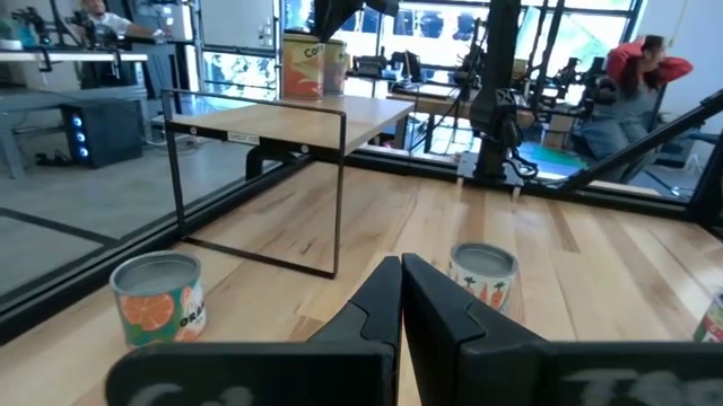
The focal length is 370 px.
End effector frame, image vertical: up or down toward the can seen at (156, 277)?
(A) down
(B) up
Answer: A
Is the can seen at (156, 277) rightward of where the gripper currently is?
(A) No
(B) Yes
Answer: A
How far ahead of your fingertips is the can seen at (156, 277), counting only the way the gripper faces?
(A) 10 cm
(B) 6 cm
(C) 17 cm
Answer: C
